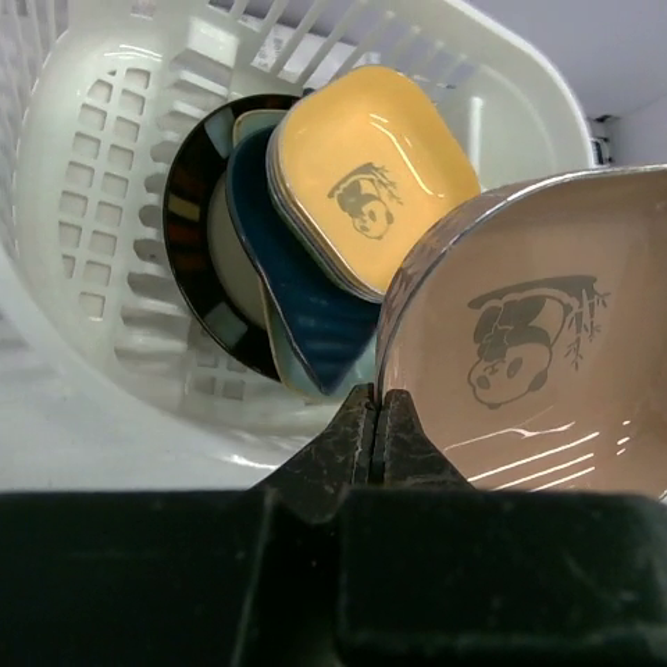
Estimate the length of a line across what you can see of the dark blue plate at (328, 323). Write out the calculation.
Actual span ≈ 14.8 cm
Edges: (232, 156), (356, 362)
Span in pixels = √((356 - 232)² + (362 - 156)²) = 240 px
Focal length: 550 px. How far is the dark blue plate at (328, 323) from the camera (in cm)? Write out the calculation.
Distance from the camera = focal length · actual span / span in pixels = 550 · 14.8 / 240 = 33.9 cm
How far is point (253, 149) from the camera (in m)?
0.34
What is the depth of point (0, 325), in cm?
33.6
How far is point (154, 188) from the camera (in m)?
0.36
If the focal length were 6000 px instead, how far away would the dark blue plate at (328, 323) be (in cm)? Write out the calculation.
Distance from the camera = focal length · actual span / span in pixels = 6000 · 14.8 / 240 = 370.0 cm
